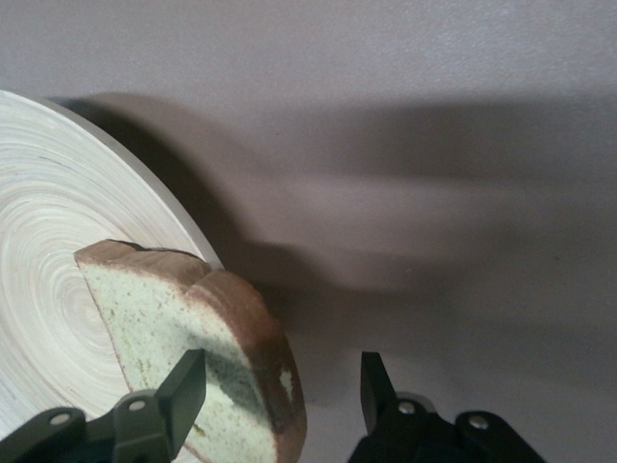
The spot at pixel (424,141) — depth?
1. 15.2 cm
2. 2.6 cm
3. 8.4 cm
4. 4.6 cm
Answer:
1.
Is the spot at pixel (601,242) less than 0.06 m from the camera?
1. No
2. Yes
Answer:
1.
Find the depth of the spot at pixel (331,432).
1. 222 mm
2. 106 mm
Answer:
1.
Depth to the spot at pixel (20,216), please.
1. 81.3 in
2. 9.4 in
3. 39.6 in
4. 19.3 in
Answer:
2.
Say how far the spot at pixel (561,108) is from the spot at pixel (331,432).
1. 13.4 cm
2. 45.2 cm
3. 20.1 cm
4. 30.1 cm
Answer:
3.
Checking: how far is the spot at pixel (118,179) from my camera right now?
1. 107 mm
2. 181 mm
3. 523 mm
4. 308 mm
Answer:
2.
